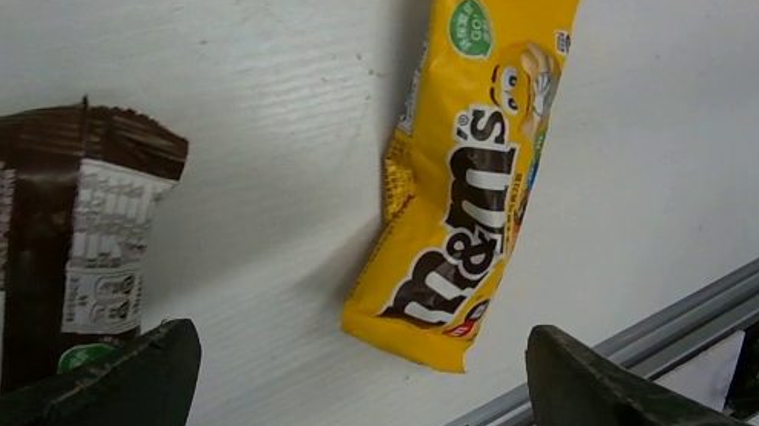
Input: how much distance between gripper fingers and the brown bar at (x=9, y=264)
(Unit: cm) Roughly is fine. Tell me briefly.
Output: Right now, the brown bar at (x=9, y=264) is 8 cm from the gripper tips.
